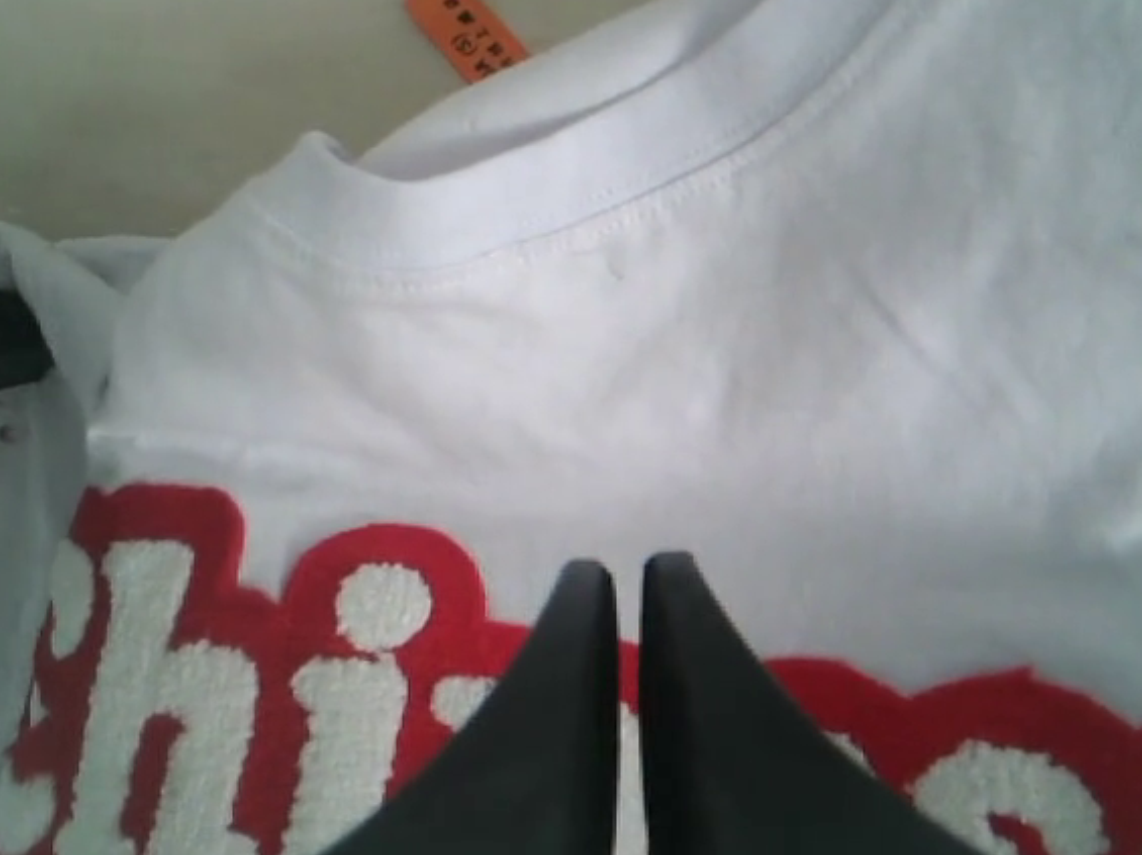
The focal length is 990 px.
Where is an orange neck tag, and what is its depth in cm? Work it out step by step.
Pixel: (461, 15)
Endpoints: (435, 45), (483, 3)
Size in the image = √((483 - 435)² + (45 - 3)²) = 64 px
Actual size ≈ 1.4 cm
Depth = focal length × actual size / size in the image = 990 × 1.4 / 64 = 21.7 cm
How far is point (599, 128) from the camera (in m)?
0.161
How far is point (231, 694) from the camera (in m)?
0.182
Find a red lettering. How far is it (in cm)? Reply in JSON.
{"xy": [217, 728], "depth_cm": 18.0}
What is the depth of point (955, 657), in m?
0.171
